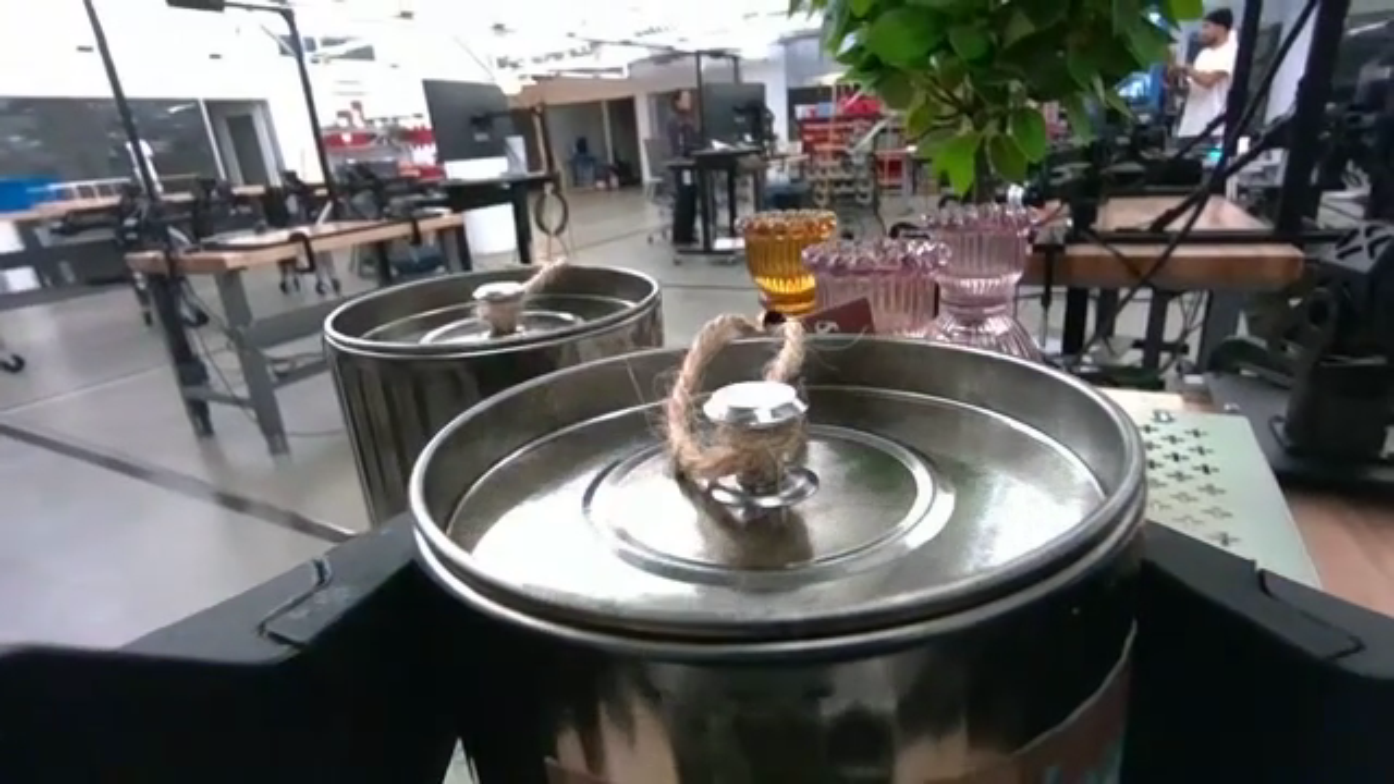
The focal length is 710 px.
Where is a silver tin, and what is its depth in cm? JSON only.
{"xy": [878, 639], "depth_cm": 5.7}
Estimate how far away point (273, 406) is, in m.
3.15
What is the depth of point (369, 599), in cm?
6.7
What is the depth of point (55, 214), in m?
4.02
